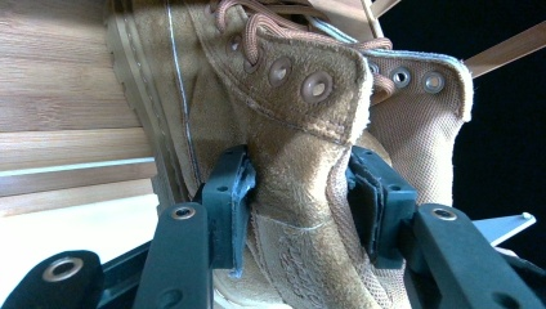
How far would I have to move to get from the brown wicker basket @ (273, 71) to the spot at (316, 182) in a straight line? not in the image
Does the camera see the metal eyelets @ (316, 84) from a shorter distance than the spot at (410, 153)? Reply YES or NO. YES
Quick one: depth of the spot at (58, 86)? 15.6 centimeters
